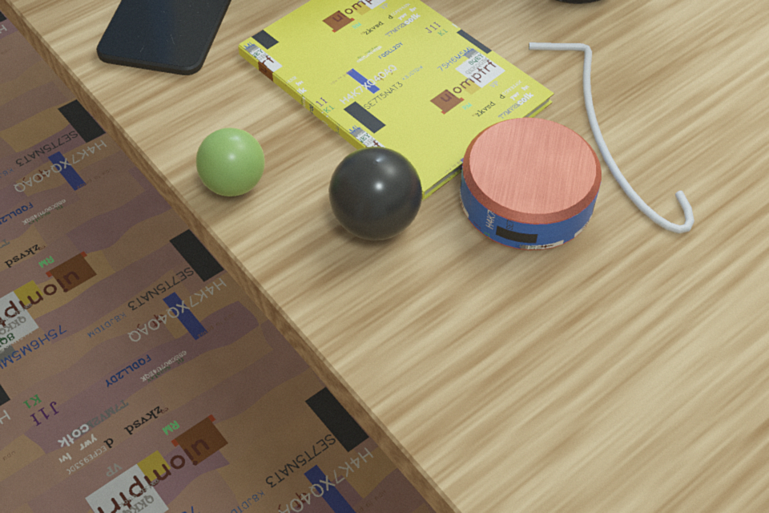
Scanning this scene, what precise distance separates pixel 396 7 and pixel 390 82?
0.076 metres

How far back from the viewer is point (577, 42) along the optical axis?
0.757m

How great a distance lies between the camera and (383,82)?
28.31 inches

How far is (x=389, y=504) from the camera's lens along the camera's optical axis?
1324 millimetres

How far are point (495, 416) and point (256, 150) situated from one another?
219 millimetres

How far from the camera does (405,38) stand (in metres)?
0.744

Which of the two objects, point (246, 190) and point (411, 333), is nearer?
point (411, 333)

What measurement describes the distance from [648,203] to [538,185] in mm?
85

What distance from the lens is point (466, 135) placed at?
0.691 metres

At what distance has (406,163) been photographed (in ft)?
2.049

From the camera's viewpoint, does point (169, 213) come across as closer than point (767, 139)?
No

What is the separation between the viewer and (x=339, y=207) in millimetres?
621

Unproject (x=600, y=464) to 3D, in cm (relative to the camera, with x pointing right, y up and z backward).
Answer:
(11.6, -11.1, -56.6)

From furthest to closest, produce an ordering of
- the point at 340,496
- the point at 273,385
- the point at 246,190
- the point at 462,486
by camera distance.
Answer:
the point at 273,385 > the point at 340,496 > the point at 246,190 > the point at 462,486

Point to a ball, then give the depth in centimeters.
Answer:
(375, 193), 60.9 centimeters

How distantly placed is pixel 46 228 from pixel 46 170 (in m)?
0.116

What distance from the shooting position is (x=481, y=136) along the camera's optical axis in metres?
0.656

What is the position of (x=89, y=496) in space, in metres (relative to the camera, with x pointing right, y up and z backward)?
(-0.371, -0.302, -1.328)
